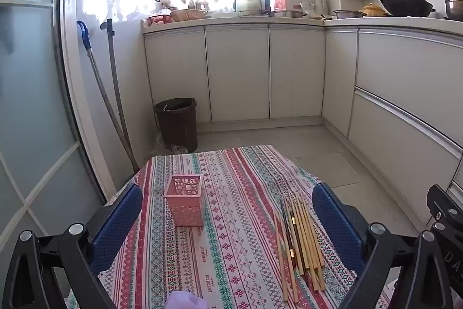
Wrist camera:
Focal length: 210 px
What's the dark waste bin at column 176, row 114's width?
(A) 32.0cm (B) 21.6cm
(B) 21.6cm

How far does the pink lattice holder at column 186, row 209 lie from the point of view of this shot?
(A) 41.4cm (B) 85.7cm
(A) 41.4cm

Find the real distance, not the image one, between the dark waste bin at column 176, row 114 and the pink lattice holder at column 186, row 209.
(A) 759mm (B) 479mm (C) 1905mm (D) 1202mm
(A) 759mm

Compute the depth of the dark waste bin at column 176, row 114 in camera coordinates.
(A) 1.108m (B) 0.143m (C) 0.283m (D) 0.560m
(A) 1.108m

